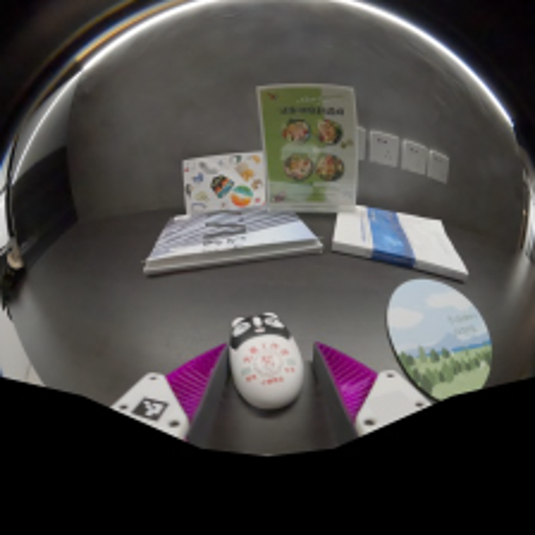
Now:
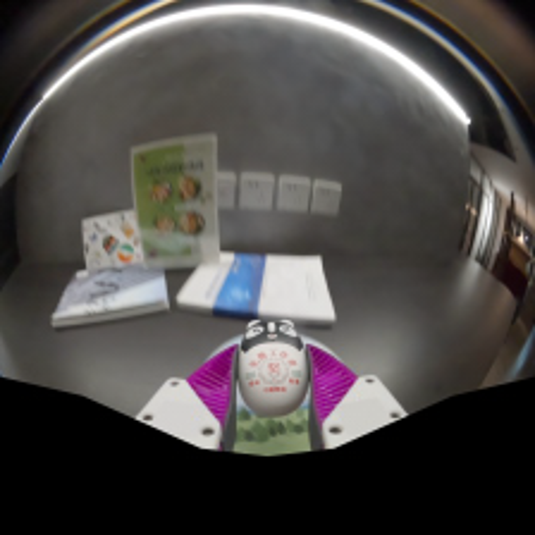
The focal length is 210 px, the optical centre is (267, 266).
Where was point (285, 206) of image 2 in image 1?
[408, 166]
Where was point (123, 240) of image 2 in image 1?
[238, 182]
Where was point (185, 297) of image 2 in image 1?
[339, 238]
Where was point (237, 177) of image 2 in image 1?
[367, 132]
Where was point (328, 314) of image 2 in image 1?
[462, 270]
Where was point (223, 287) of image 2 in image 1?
[373, 234]
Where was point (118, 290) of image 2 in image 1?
[245, 230]
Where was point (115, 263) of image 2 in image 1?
[228, 207]
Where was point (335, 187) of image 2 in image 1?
[444, 157]
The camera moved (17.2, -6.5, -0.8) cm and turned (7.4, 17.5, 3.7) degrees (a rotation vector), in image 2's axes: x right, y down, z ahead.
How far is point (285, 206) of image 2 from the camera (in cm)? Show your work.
In image 1: (408, 166)
Lens distortion: too large to triangulate
Depth: about 56.7 cm
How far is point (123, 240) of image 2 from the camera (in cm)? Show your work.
In image 1: (238, 182)
Lens distortion: too large to triangulate
Depth: about 48.1 cm
